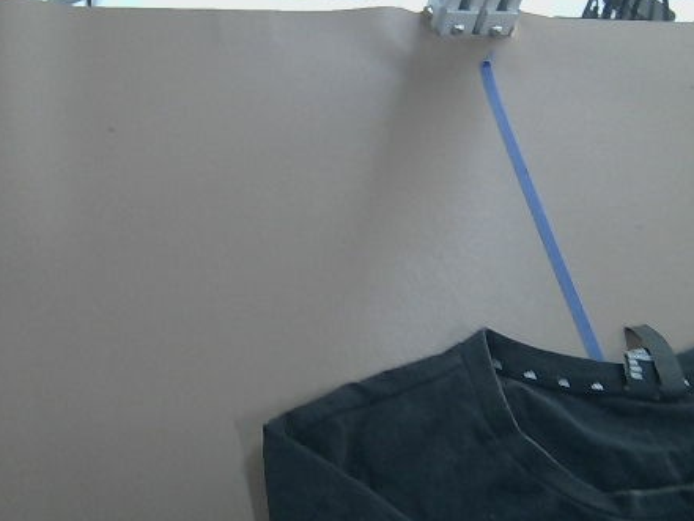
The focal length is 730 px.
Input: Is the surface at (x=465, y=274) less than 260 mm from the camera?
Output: no
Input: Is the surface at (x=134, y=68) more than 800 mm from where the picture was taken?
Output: no
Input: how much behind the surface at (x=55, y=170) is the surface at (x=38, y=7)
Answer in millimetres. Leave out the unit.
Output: 73
